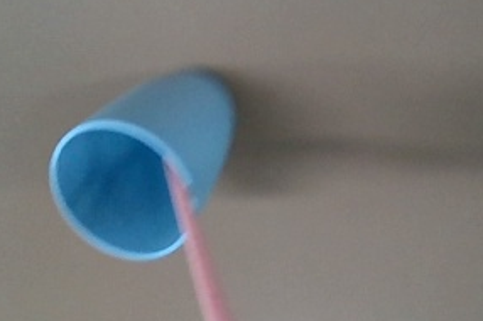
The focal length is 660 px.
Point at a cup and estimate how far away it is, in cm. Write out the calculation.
Location: (108, 179)
Endpoints: (71, 224), (234, 115)
Apparent size = √((234 - 71)² + (224 - 115)²) = 196 px
Actual size ≈ 11.5 cm
Distance = focal length · actual size / apparent size = 660 · 11.5 / 196 = 38.7 cm
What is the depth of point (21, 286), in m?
0.55
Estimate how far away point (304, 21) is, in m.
0.36
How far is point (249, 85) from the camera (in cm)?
39.0
